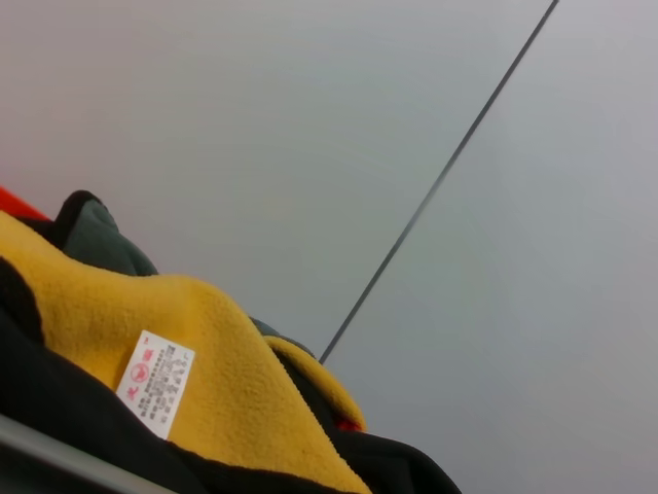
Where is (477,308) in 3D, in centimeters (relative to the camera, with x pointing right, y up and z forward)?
(12.5, -4.7, 50.6)

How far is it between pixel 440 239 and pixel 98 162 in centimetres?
26.3

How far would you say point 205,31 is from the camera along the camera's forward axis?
0.47 meters

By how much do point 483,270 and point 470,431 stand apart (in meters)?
0.13

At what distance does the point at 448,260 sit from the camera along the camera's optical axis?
1.642ft

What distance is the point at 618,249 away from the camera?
546mm

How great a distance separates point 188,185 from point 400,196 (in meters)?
0.16

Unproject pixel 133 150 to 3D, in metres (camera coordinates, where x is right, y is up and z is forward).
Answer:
(-0.134, 0.070, 0.447)

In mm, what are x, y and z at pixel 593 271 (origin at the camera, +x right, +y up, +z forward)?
(231, -18, 539)

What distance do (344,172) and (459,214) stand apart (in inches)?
3.94

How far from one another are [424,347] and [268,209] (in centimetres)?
16.2

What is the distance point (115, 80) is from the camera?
447 mm

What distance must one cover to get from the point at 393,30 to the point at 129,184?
0.783 ft

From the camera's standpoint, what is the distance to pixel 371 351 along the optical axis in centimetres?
47.9

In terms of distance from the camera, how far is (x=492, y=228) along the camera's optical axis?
0.51 meters

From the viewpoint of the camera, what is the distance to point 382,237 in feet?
1.60

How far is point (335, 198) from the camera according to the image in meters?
0.48

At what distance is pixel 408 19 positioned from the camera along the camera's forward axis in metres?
0.51
